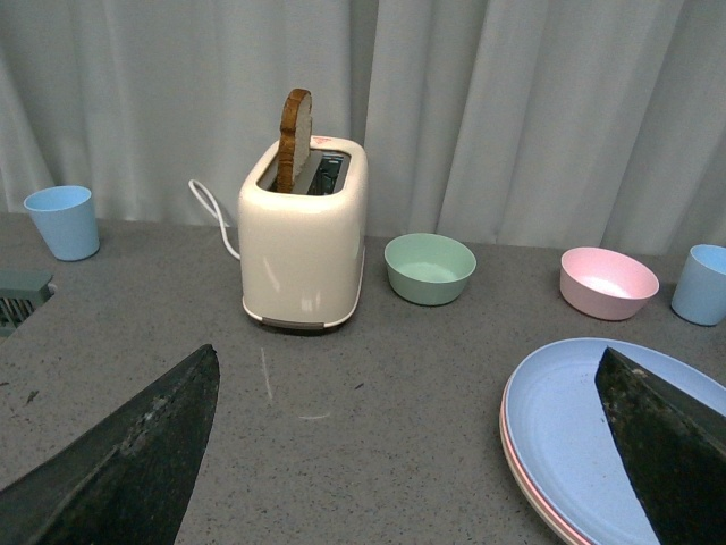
[request] With pixel x increasing to the right, is the image centre's x minus the blue plate seen at 563,445's x-coordinate positive or negative?
[reply] Negative.
[request] Is a left pan the correct fix for the blue plate seen at 563,445 being off-centre?
[reply] No.
